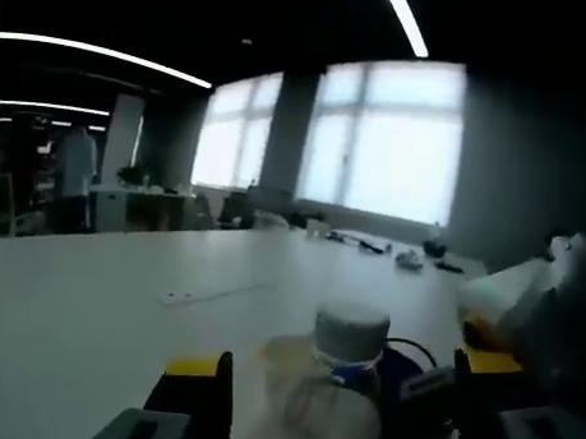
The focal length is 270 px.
> i need the depth for pixel (330, 146)
I need it in meters. A rough figure will do. Digits only.
3.0
> i need the depth for pixel (232, 433)
I need it in meters. A rough figure will do. Digits only.
0.2
> i need the depth for pixel (120, 318)
I need it in meters. A rough figure will do. Digits only.
0.3
